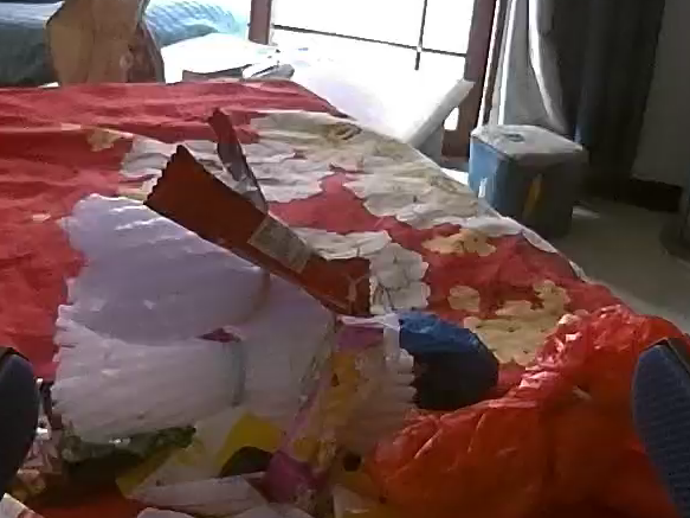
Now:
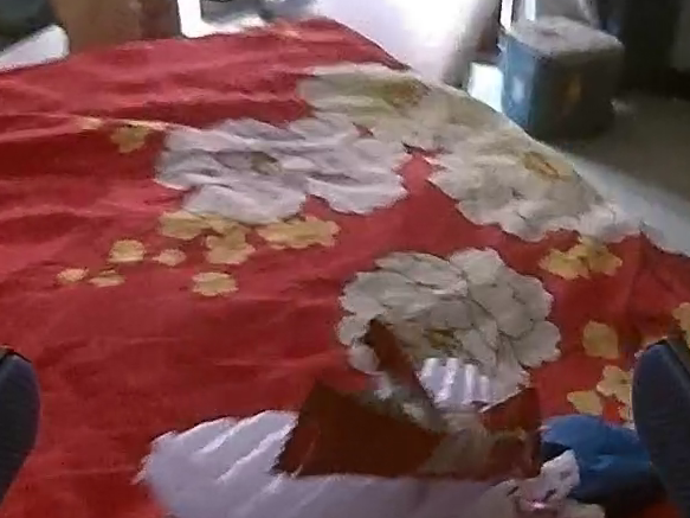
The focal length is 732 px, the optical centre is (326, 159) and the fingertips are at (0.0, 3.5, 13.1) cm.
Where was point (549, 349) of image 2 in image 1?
[419, 300]
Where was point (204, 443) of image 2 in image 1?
[111, 210]
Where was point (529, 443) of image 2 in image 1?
[356, 287]
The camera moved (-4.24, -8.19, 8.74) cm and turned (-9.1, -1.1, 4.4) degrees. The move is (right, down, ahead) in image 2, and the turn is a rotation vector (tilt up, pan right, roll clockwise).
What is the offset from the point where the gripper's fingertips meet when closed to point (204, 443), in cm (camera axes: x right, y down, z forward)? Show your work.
Match in image 1: (111, 210)
Lens distortion: large, but it has little effect on this depth
Corrected for the turn = (111, 210) rotated by (9.1, 1.1, -4.4) degrees = (126, 109)
Parallax in y = 109 - 443 = -334 px
Pixels from centre = 109 - 159 = -50 px
Depth = (focal length * move down - pixels from centre * move ahead) / parallax = (732 * (-8.19) - (-50) * 8.74) / (-334) = (-5995.08 - (-437)) / (-334) = -5558.08 / (-334) = 16.6 cm
Right of the camera ≈ -3.0 cm
Down from the camera ≈ 6.9 cm
From the fingertips = (right, down, depth) - fingertips = (-3.0, 6.9, 16.6) - (0.0, 3.5, 13.1) = (-3.0, 3.4, 3.5) cm
If I closed now, would that point be between the fingertips? no
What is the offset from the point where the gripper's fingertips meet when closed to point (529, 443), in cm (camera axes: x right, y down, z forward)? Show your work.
Match in image 1: (356, 287)
Lens distortion: too large to triangulate
Depth by eye ≈ 20.1 cm
Right of the camera ≈ 6.1 cm
Down from the camera ≈ 8.5 cm
From the fingertips = (right, down, depth) - fingertips = (6.1, 8.5, 20.1) - (0.0, 3.5, 13.1) = (6.1, 5.0, 7.0) cm
If I closed now, would that point be between the fingertips? no
